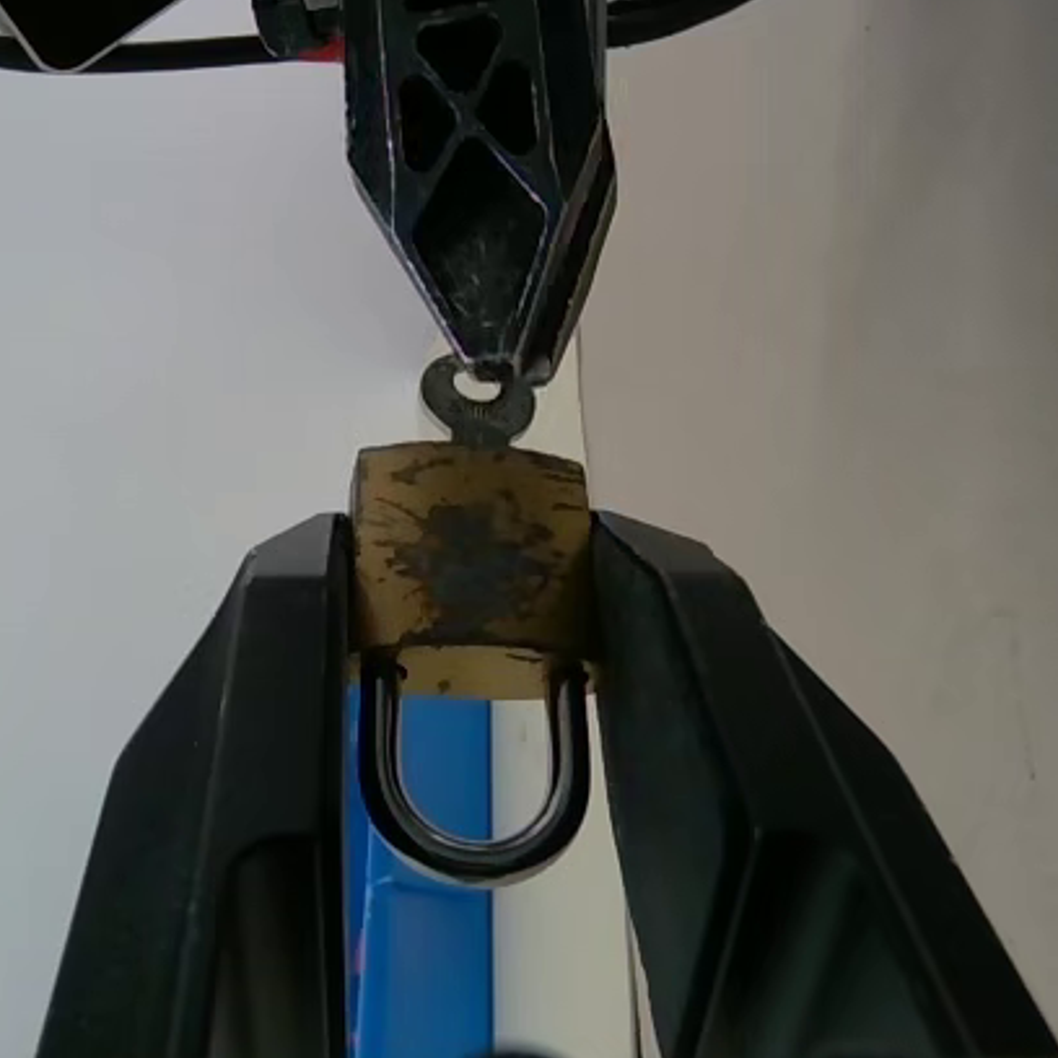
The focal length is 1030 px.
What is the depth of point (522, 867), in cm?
8.7
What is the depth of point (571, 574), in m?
0.090
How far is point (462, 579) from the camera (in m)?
0.087
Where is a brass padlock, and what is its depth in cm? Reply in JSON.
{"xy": [465, 553], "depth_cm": 8.8}
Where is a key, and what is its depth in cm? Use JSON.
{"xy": [481, 413], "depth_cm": 10.0}
